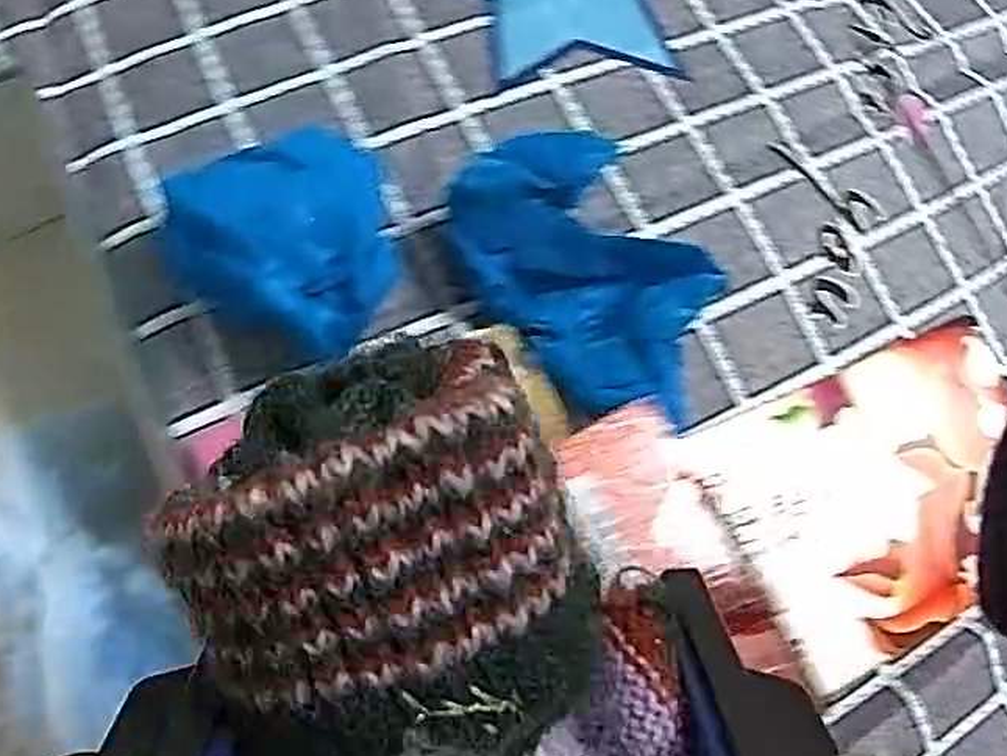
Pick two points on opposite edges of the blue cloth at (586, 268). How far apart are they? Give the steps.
Physical size ≈ 10.0 cm
Edges: (486, 153), (680, 377)
Size in the image = sqrt((680 - 486)^2 + (377 - 153)^2) = 296 px
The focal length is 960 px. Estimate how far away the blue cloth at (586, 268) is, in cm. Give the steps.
Depth = focal length * physical size / size in the image = 960 * 10.0 / 296 = 32.4 cm
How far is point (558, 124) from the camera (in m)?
0.380
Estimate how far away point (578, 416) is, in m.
0.309
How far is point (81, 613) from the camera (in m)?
0.231
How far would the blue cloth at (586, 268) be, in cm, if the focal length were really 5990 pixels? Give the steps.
Depth = focal length * physical size / size in the image = 5990 * 10.0 / 296 = 202.4 cm
